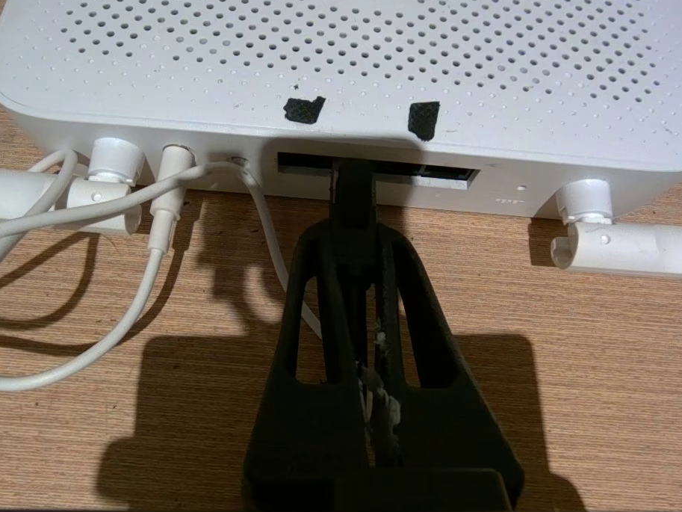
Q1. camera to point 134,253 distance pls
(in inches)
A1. 5.5

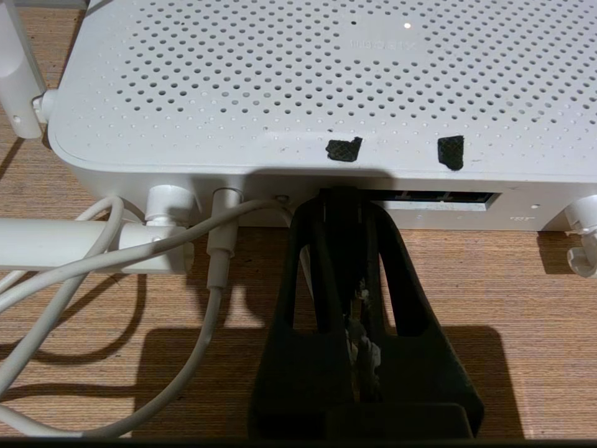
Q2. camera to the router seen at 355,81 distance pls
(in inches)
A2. 4.6

